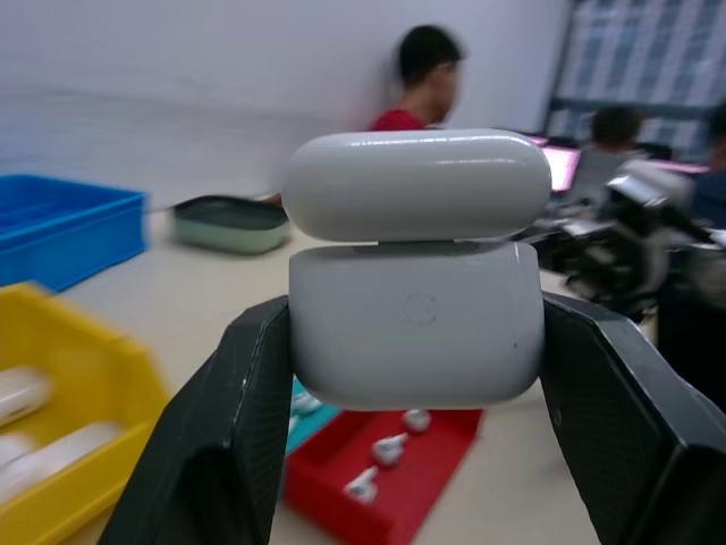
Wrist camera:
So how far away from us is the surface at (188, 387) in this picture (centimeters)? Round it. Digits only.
7
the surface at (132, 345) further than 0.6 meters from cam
No
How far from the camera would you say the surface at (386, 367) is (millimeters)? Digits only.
84
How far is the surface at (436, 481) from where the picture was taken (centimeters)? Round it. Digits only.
31
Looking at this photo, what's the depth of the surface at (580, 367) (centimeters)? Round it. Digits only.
8
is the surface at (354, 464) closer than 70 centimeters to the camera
Yes
